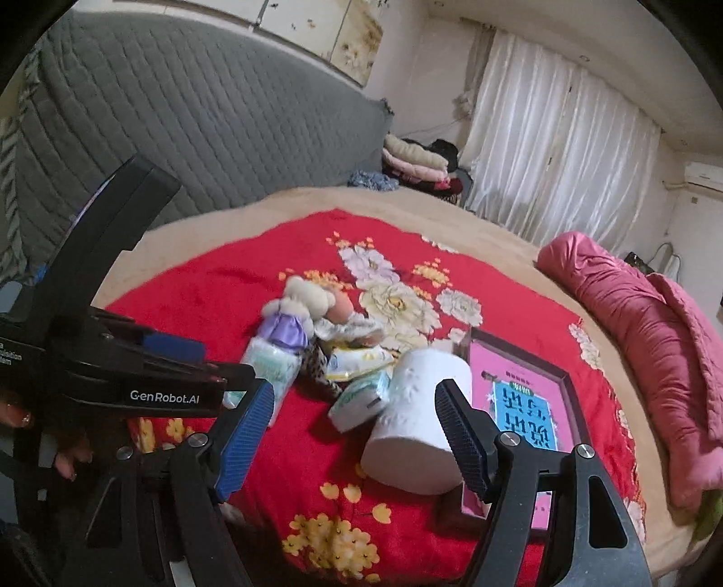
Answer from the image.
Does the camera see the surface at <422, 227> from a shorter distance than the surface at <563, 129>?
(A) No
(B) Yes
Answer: (B) Yes
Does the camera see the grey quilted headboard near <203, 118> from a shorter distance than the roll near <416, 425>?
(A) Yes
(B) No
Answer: (B) No
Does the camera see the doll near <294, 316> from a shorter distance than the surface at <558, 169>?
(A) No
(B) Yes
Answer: (B) Yes
